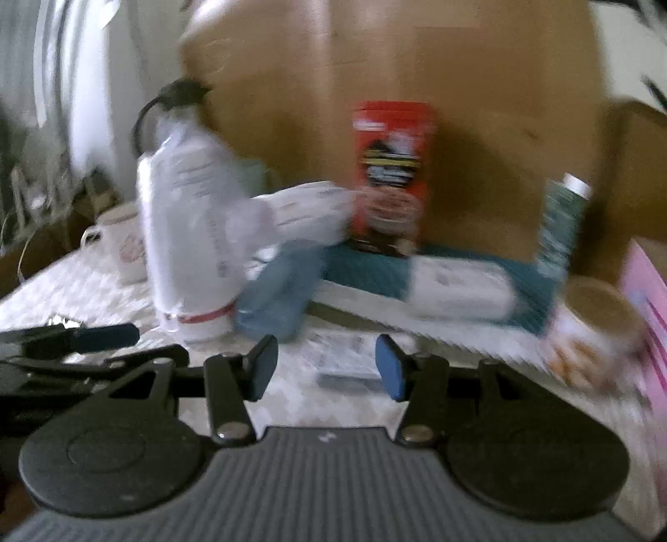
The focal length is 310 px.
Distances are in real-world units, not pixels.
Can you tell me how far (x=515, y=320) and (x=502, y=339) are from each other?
0.123 ft

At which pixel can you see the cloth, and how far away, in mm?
(279, 292), 252 mm

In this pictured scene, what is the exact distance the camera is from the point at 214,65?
1.585ft

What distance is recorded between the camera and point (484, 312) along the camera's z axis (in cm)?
23.1

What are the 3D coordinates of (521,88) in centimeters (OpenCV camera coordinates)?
(25.0, -22.7, 28.7)

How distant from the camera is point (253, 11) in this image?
40.1cm

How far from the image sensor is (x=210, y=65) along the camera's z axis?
48.7 cm

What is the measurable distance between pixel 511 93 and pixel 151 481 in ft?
1.495

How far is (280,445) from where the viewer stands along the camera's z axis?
5.1 centimetres

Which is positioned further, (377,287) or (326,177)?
(326,177)

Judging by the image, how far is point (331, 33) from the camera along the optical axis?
14.81 inches

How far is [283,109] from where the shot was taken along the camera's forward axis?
476mm

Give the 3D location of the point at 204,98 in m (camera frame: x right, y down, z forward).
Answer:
(-0.206, -0.286, 0.442)

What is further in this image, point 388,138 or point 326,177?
point 326,177

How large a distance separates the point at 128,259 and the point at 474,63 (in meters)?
0.493

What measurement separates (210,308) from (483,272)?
0.232m

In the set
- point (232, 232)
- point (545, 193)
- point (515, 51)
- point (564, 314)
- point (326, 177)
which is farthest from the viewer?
point (326, 177)

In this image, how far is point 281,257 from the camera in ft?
0.967
